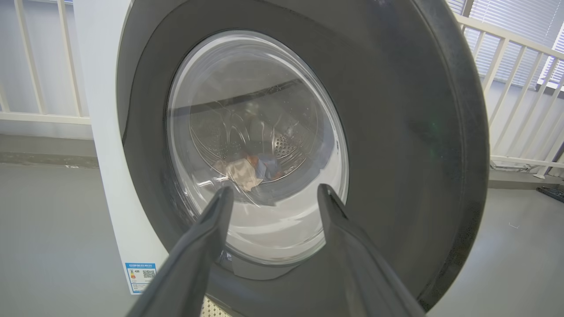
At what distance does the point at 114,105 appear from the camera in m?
0.34

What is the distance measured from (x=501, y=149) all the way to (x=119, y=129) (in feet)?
6.07

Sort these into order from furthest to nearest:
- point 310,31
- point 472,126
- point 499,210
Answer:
1. point 499,210
2. point 310,31
3. point 472,126

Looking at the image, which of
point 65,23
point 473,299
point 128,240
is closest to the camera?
point 128,240

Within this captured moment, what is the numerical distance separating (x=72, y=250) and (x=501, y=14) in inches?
83.84

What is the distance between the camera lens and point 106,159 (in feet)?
1.21

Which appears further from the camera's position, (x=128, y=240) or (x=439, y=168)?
(x=128, y=240)

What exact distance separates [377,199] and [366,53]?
0.362 feet

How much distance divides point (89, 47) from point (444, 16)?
42.2cm

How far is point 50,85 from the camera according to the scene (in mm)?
864

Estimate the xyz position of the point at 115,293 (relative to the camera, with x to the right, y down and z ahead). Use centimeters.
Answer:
(-40.8, 34.6, 50.2)

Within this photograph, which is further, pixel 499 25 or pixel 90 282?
pixel 499 25

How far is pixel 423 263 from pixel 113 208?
0.49 m

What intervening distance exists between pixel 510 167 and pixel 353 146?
68.85 inches

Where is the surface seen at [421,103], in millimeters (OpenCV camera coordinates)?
(90, -32, 136)

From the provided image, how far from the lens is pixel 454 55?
0.12 m

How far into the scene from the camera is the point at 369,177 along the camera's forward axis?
6.77 inches

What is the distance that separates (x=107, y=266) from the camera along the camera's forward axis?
56.6 cm

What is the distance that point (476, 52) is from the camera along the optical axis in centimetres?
105.1

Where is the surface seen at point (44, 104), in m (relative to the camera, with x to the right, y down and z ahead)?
(-1.044, -0.216, 0.886)

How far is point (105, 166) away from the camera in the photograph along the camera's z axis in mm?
373

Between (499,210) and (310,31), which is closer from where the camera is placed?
(310,31)

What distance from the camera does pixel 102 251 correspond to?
60.5cm
